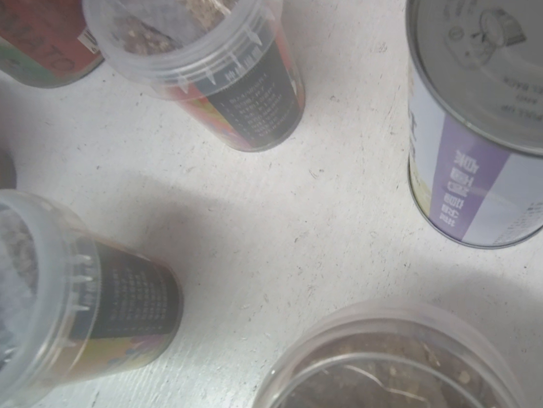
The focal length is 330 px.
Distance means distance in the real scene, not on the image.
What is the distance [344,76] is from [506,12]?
0.359ft

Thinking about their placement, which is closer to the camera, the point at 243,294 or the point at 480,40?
the point at 480,40

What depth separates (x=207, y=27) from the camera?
136 millimetres

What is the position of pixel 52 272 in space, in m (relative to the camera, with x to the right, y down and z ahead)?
(-0.063, 0.021, 0.121)

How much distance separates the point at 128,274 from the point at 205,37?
0.283 feet

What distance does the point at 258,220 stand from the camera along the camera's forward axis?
17.2cm

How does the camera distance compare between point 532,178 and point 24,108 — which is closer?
point 532,178

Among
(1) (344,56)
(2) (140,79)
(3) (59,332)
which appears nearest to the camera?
(3) (59,332)

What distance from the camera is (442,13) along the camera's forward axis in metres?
0.08

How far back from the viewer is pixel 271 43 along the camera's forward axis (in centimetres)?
13.7

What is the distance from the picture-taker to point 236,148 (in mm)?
187

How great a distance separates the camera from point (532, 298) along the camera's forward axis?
0.372 feet

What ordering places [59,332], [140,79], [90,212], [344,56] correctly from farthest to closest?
[90,212], [344,56], [140,79], [59,332]

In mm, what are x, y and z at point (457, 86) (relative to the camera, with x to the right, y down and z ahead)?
(45, -27, 74)

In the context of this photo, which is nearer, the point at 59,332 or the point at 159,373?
the point at 59,332

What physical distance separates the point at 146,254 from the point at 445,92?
0.526 feet

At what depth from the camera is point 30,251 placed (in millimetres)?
128

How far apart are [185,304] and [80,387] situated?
60mm

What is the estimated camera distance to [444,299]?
12.7cm

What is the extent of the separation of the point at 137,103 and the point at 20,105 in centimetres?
7.3

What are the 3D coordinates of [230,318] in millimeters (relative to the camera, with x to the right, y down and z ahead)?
(-18, 51, 161)

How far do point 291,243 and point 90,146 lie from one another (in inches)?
5.10

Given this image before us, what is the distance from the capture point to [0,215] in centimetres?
13.3
